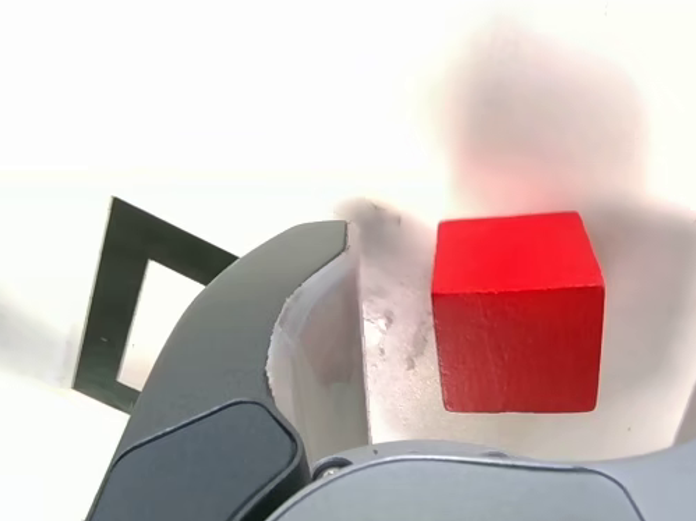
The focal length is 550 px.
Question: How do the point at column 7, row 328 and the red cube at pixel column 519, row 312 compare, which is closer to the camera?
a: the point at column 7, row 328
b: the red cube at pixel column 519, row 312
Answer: b

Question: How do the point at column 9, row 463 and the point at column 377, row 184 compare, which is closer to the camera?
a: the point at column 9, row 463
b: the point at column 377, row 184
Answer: b

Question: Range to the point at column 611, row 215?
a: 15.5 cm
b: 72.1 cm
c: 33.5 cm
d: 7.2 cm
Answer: a

